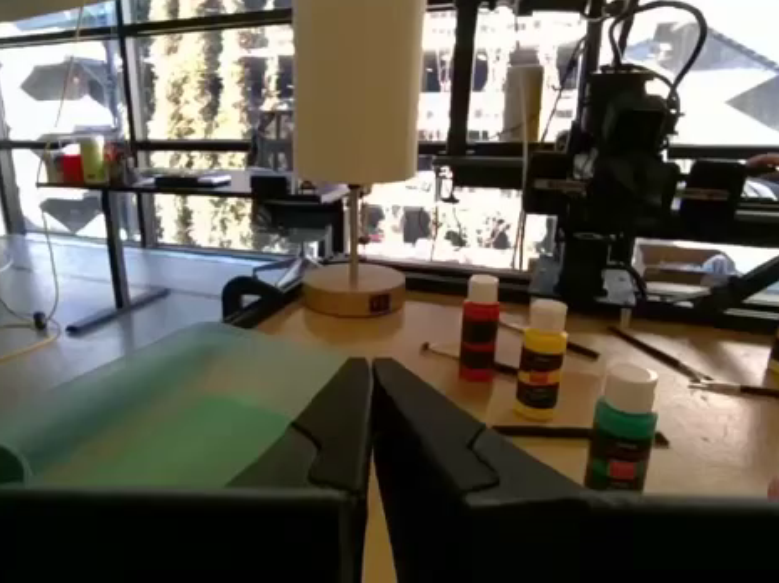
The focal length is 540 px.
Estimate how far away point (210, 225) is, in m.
4.102
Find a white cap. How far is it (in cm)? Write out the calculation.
Location: (630, 379)
Edge pixels: (626, 413), (633, 366)
Size in pixels = √((633 − 626)² + (413 − 366)²) = 48 px
Actual size ≈ 2.8 cm
Distance = focal length × actual size / size in pixels = 540 × 2.8 / 48 = 31.5 cm
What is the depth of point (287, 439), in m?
0.070
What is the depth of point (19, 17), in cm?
413.1
